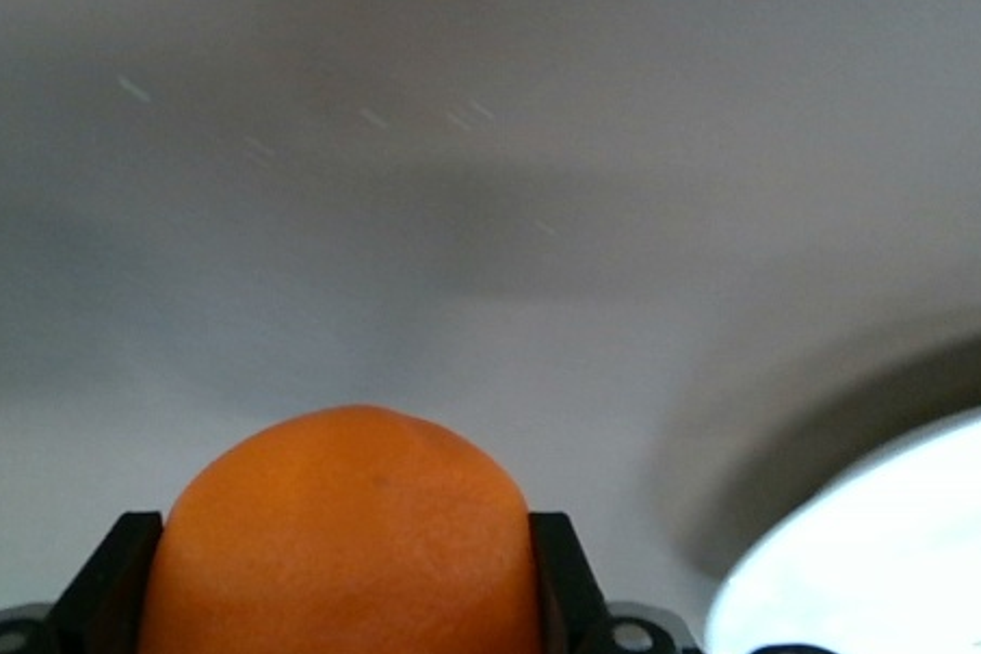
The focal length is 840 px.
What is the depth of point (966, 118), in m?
0.217
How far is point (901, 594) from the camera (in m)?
0.318
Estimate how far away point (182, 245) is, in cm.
22.0
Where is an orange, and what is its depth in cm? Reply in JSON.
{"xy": [343, 574], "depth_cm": 12.3}
